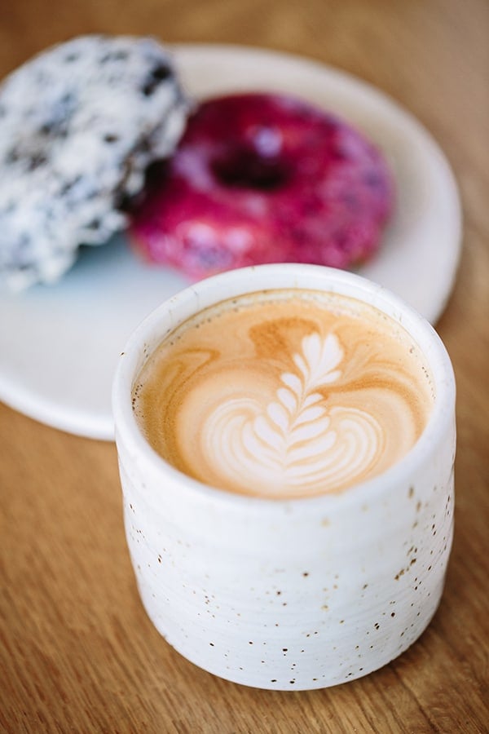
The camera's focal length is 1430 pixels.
To pick up the mug rim at pixel 244,287, how wide is it across? In centimeters, please.
Answer:
8.5
width of the white ceramic mug at pixel 288,548? In centimeters, please.
Answer:
7.8
Order the white ceramic mug at pixel 288,548 and the pink glazed doughnut at pixel 265,191 by distance to the camera: which is closest?
Answer:
white ceramic mug
What would the pink glazed doughnut at pixel 265,191 measure tip to tip? In centimeters, please.
Answer:
9.1
